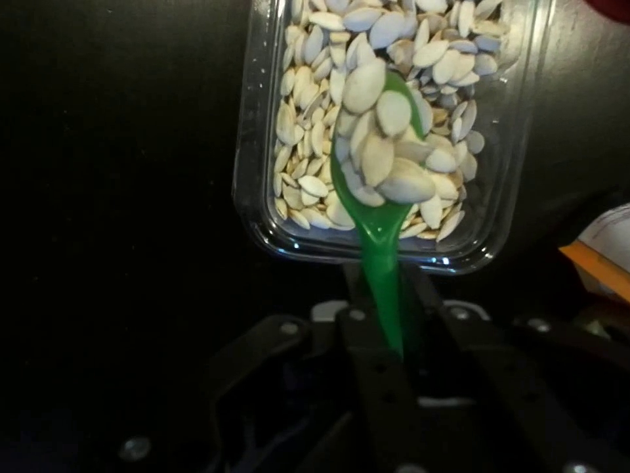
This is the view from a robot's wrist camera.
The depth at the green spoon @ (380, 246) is 16 cm.
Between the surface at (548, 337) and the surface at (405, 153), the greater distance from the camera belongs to the surface at (405, 153).
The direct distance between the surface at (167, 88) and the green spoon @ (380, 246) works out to 19 cm.
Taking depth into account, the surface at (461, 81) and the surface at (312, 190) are 9 cm apart.
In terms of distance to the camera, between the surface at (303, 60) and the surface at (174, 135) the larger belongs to the surface at (174, 135).
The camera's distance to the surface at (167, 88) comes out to 28 cm.
